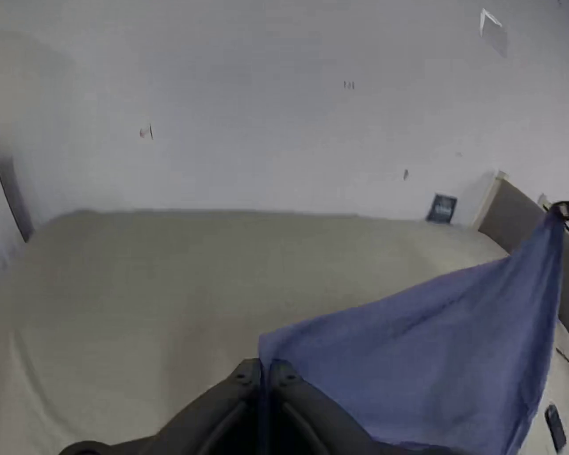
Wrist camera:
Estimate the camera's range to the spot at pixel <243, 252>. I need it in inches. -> 26.4 inches.
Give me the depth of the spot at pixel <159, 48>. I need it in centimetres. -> 56.9 centimetres.
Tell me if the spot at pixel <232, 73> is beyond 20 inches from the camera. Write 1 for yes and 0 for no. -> 1
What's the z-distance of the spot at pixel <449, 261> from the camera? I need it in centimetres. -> 79.7 centimetres.
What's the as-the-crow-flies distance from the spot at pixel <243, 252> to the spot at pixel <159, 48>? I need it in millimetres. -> 669 millimetres.
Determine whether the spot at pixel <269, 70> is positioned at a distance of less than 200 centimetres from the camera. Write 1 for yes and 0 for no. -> 1
